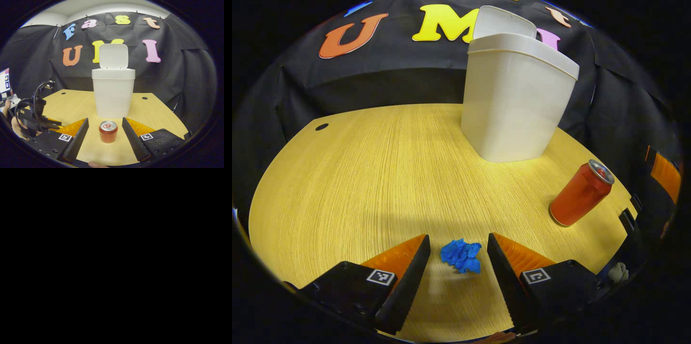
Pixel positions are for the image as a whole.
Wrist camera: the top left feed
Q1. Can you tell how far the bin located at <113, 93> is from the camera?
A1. 33.5 cm

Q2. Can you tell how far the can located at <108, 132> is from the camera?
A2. 18.0 cm

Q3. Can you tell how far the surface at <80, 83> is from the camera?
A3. 83.2 cm

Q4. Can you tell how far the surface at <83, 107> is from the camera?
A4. 47.5 cm

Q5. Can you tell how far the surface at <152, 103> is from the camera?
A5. 52.9 cm

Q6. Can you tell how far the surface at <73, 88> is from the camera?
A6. 86.7 cm

